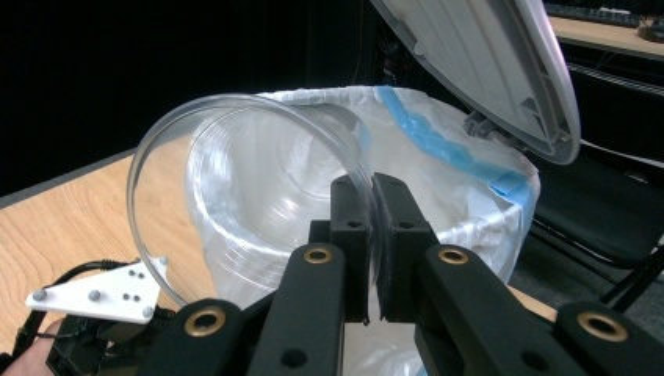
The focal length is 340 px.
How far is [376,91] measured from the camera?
300mm

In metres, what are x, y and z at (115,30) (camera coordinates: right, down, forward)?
(-0.711, -0.516, 1.110)

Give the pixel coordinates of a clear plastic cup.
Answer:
(251,173)

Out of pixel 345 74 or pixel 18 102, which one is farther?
pixel 345 74

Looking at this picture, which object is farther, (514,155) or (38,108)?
(38,108)

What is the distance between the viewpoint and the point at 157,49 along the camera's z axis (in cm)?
123.4

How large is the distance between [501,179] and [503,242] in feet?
0.125

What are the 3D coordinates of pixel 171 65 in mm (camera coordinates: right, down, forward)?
(-614, -471, 1300)

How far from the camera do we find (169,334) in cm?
5.4

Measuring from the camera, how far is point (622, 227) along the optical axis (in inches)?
30.59

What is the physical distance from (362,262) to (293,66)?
1.518m

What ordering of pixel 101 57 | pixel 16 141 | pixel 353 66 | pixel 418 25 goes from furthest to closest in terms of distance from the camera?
pixel 353 66 → pixel 101 57 → pixel 16 141 → pixel 418 25

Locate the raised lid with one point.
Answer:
(486, 71)

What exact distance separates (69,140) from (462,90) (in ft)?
4.316

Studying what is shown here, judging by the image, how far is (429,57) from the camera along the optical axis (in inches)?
10.93

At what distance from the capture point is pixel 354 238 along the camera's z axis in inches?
3.12

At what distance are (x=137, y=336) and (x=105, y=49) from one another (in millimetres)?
1184

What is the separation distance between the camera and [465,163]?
21.5 cm

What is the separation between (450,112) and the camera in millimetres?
270
